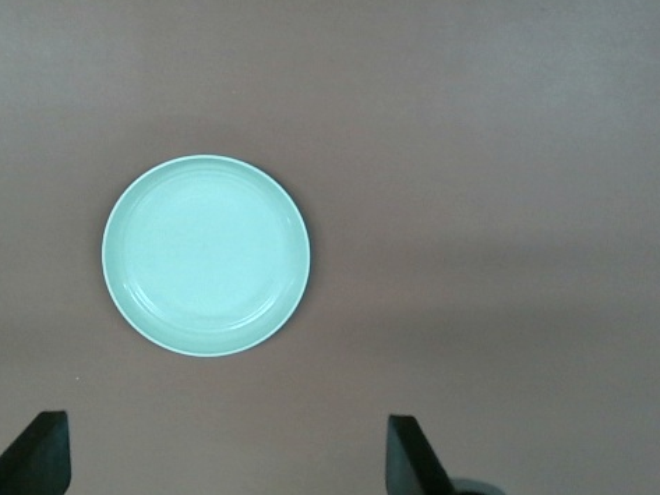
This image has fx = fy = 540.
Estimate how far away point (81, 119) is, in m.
0.52
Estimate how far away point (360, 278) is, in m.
0.55
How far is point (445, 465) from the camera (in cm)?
58.8
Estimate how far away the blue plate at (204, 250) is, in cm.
51.7
